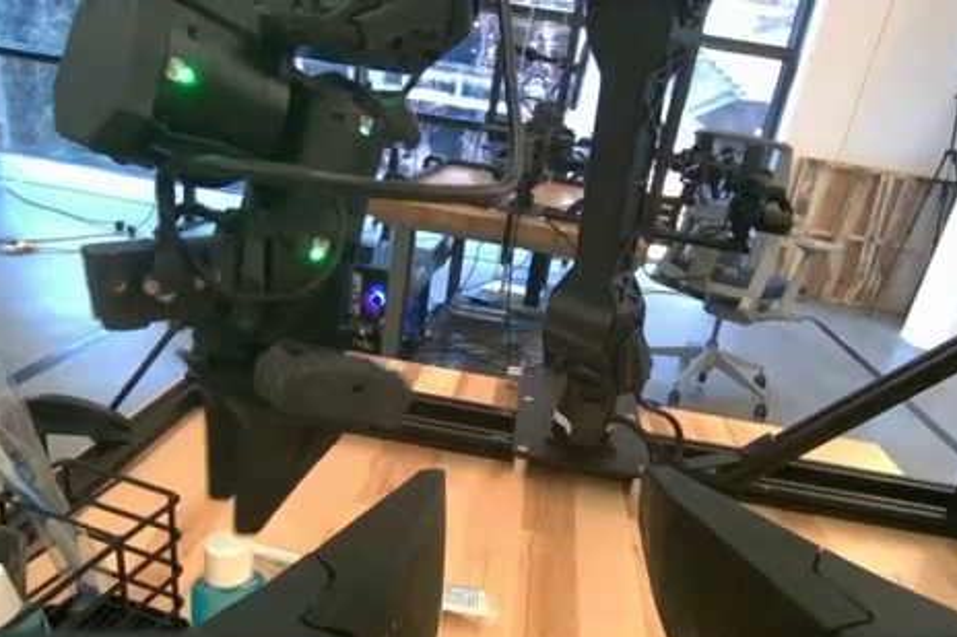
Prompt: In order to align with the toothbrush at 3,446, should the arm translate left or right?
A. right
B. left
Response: B

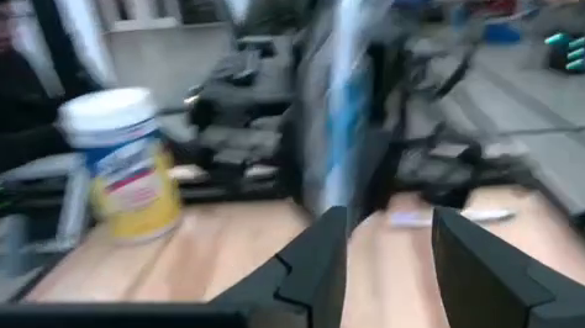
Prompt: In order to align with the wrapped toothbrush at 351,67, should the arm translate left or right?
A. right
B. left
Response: B

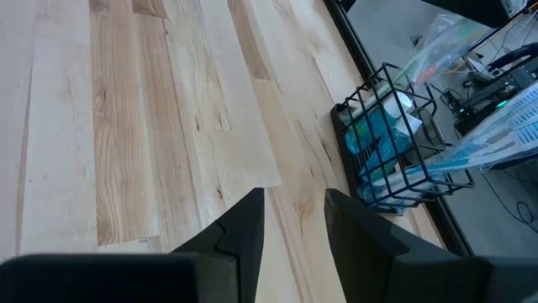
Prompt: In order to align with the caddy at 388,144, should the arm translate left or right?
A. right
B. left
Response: A

